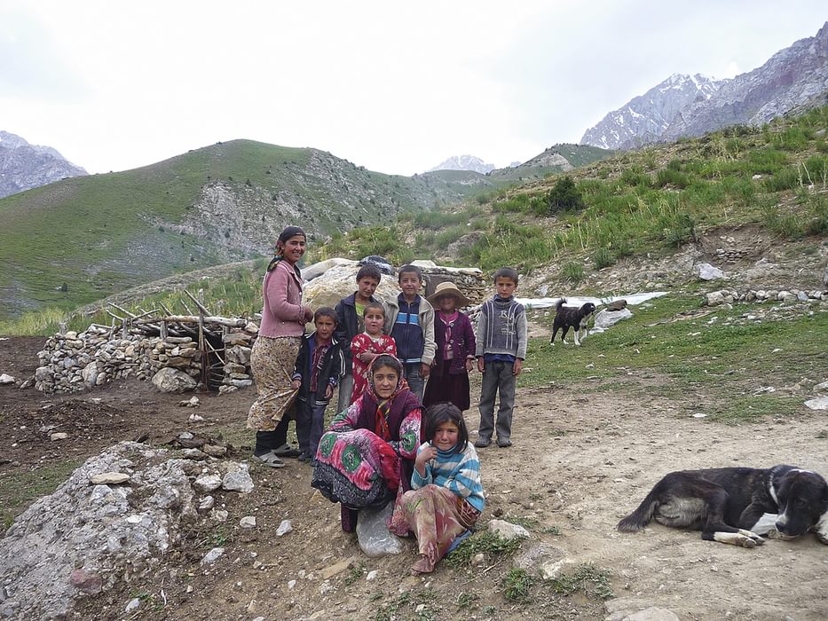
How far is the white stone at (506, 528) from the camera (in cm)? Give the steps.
Edges: (488, 524), (529, 537)
Real span ≈ 23.1 cm
Span in the image = sqrt((529 - 488)^2 + (537 - 524)^2) = 43 px
Focal length ≈ 470 px
Depth = focal length * real span / span in the image = 470 * 23.1 / 43 = 252.5 cm
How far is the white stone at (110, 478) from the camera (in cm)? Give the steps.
Edges: (90, 478), (130, 478)
Real span ≈ 30.3 cm
Span in the image = 130 - 90 = 40 px
Depth = focal length * real span / span in the image = 470 * 30.3 / 40 = 356.0 cm
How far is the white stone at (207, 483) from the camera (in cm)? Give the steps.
Edges: (193, 485), (221, 480)
Real span ≈ 23.1 cm
Span in the image = sqrt((221 - 193)^2 + (485 - 480)^2) = 28 px
Depth = focal length * real span / span in the image = 470 * 23.1 / 28 = 387.8 cm
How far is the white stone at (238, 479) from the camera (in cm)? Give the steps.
Edges: (221, 485), (254, 485)
Real span ≈ 27.4 cm
Span in the image = 254 - 221 = 33 px
Depth = focal length * real span / span in the image = 470 * 27.4 / 33 = 390.2 cm
